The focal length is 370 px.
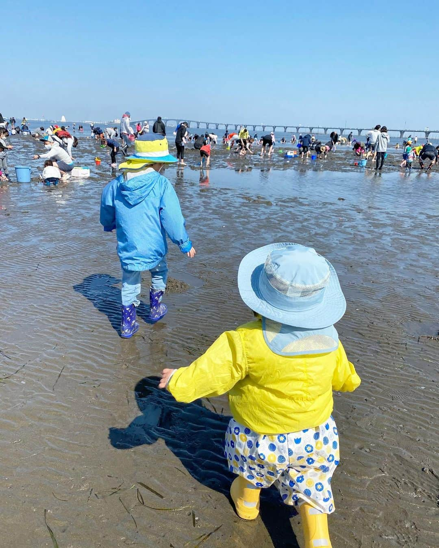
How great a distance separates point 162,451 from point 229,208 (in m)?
8.58

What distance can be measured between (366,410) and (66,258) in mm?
5420

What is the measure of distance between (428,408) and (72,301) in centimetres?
437

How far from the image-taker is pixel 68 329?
172 inches

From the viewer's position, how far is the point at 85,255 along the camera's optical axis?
676 cm

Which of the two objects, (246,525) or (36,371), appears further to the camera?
(36,371)

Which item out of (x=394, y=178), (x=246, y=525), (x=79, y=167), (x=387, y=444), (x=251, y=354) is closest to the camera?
(x=251, y=354)

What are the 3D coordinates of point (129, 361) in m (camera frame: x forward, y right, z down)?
(3.88, -0.95, 0.92)

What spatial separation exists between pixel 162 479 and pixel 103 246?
18.1 feet

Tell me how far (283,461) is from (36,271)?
5.22 m

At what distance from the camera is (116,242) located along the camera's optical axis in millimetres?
7727

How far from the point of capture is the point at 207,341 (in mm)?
4305

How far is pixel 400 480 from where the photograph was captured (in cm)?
264

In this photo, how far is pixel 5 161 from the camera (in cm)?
1370

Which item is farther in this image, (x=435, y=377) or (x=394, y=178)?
(x=394, y=178)

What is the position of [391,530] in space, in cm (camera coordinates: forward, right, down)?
(229, 107, 160)

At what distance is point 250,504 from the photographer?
2.28 meters

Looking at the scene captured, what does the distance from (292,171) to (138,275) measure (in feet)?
57.5

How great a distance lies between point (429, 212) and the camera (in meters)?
11.3

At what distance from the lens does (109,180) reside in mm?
14398

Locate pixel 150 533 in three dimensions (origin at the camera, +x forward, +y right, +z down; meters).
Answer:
(2.21, -0.41, 1.56)

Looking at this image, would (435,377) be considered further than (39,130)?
No

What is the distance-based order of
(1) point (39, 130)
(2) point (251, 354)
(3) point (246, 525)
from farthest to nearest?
(1) point (39, 130) > (3) point (246, 525) > (2) point (251, 354)
